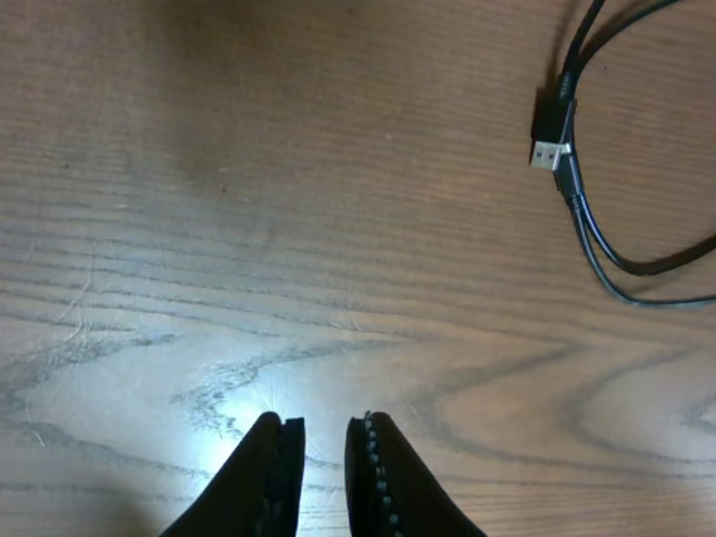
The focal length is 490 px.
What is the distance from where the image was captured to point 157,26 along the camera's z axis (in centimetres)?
18.4

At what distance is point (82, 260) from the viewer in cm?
19.5

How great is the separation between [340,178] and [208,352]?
0.330 feet

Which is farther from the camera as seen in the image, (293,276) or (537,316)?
(537,316)

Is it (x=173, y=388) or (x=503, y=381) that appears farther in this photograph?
(x=503, y=381)

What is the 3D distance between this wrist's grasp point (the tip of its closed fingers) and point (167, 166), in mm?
147

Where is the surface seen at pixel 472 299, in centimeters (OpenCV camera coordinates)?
(5.8, 1.6, 25.5)

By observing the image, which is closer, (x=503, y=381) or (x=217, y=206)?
(x=217, y=206)

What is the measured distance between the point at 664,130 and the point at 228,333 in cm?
24.8

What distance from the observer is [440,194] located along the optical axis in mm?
236

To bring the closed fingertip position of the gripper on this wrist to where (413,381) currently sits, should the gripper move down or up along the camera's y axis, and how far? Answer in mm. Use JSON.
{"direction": "down", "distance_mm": 25}

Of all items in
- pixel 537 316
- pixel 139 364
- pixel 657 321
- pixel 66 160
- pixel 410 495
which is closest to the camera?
pixel 410 495

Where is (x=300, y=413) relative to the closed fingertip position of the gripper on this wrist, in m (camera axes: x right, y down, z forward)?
(-0.022, 0.039, 0.146)

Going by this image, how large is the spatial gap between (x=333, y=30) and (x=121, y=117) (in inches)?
3.73

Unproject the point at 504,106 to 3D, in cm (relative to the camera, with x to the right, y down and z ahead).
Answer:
(6.9, -7.7, 23.5)

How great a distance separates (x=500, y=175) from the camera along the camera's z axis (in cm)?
24.3

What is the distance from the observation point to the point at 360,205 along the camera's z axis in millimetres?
225

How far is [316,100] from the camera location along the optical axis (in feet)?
0.685

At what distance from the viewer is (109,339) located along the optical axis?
0.674ft

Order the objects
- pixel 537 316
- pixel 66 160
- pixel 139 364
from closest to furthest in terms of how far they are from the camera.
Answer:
pixel 66 160 < pixel 139 364 < pixel 537 316

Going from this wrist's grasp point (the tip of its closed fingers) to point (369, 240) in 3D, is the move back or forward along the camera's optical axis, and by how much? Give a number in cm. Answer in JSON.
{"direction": "forward", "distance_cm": 13.6}

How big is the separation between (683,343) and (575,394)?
7.8 centimetres

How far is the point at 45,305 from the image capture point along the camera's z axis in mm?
194

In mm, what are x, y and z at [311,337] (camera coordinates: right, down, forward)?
(-23, 33, 233)

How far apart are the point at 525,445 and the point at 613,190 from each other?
0.497ft

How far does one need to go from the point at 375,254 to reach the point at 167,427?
128 millimetres

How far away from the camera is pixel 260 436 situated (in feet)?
0.262
